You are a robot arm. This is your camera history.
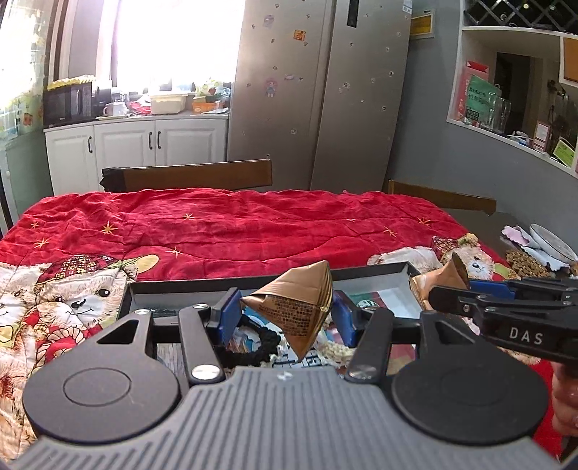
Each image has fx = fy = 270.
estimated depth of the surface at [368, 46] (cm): 112.0
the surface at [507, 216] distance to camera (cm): 72.4
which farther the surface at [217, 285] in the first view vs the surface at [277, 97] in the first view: surface at [277, 97] in the first view
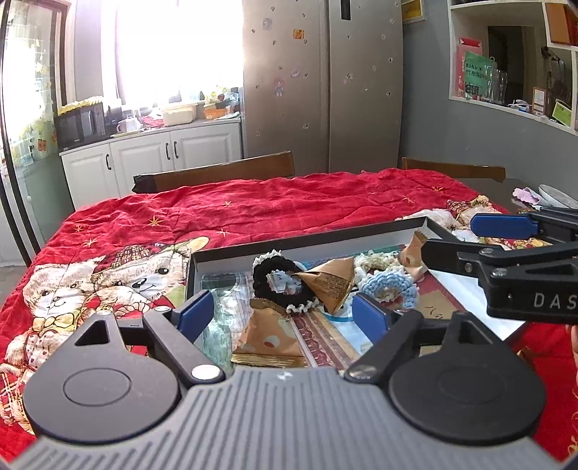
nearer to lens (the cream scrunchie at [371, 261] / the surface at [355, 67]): cream scrunchie at [371, 261]
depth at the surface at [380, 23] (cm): 110.3
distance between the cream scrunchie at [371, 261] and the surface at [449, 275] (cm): 10.7
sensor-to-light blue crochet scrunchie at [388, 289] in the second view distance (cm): 25.0
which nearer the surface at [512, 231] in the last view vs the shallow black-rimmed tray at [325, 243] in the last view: surface at [512, 231] in the last view
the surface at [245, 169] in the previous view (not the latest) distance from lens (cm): 68.5
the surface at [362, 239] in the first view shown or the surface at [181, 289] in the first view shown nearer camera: surface at [181, 289] in the first view shown
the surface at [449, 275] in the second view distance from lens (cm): 28.6
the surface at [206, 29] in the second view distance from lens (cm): 158.3
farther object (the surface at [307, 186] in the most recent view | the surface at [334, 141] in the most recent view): surface at [334, 141] in the most recent view
